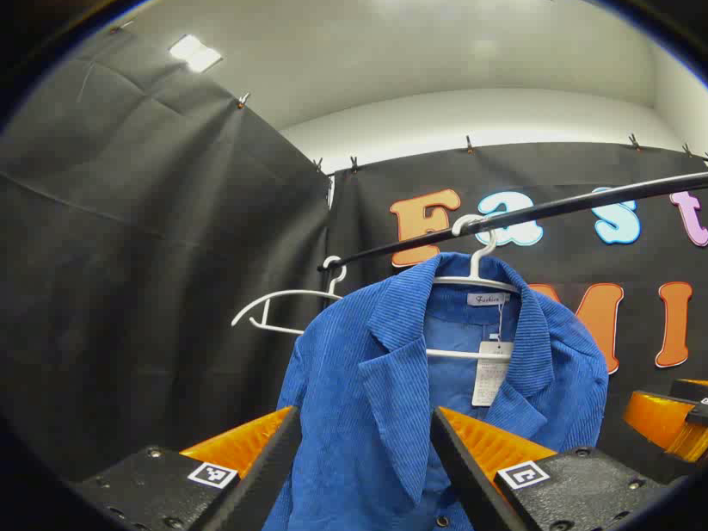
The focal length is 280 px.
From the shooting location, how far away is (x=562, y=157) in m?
0.77

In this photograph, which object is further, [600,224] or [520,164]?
[520,164]

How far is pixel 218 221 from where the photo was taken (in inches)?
29.73

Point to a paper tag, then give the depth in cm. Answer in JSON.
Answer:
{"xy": [492, 369], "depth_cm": 26.8}

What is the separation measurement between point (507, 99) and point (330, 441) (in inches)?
99.86

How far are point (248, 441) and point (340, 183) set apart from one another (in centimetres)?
134.2

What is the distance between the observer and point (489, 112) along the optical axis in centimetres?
160.5

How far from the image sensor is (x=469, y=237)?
2.872 ft

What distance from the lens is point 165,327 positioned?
0.56 meters

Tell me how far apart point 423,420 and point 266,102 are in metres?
2.75

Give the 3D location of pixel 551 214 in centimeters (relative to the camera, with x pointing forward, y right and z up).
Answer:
(23.8, 21.1, 6.6)

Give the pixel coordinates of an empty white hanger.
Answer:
(286, 305)

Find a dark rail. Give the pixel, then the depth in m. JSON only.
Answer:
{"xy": [561, 210], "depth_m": 0.223}

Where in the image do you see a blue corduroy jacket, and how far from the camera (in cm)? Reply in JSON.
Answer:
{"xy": [372, 412], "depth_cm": 26.0}

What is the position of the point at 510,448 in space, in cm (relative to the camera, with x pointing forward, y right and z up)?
(7.5, 6.4, -8.5)

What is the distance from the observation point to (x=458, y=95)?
178.0 cm

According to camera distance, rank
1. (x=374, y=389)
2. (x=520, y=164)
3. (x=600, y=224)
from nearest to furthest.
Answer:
1. (x=374, y=389)
2. (x=600, y=224)
3. (x=520, y=164)

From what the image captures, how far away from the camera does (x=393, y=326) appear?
279 millimetres

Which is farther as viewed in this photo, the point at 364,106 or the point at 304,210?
the point at 364,106

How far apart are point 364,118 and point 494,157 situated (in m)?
1.59

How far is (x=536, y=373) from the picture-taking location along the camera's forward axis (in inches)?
8.33
